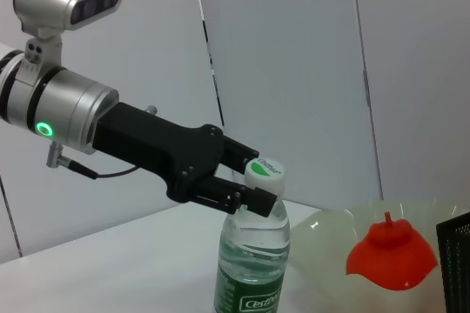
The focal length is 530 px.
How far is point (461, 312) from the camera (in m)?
0.401
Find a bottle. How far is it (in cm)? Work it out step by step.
Location: (253, 240)
Edges: (219, 248), (287, 256)
Size in the image = √((287 − 219)² + (256 − 248)²) = 68 px
Physical size ≈ 6.0 cm
Distance from the camera = focal length × physical size / size in the image = 530 × 6.0 / 68 = 46.8 cm
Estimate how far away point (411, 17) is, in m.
0.596
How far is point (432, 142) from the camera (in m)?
0.617
